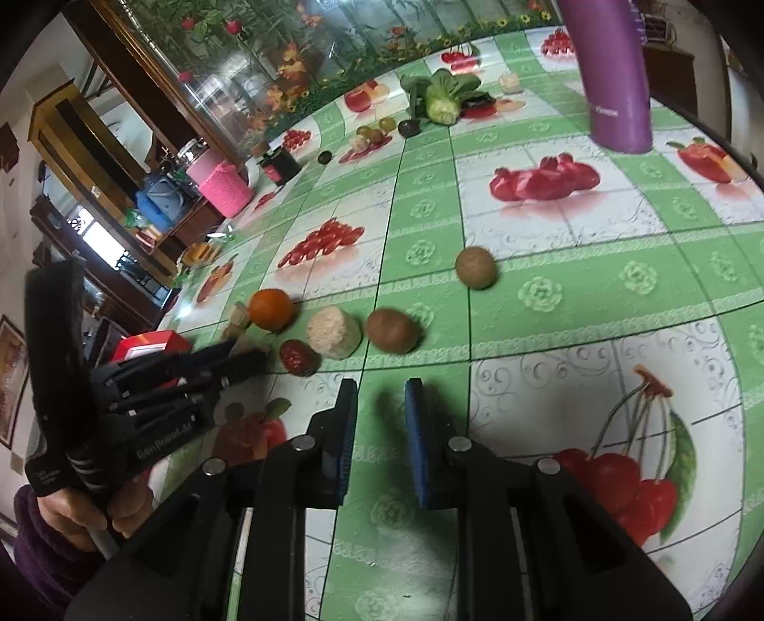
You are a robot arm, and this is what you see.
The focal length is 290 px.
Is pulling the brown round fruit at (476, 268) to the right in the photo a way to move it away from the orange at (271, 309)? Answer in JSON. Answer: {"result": "yes"}
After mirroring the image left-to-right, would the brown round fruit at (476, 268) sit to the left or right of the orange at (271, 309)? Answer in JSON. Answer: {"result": "left"}
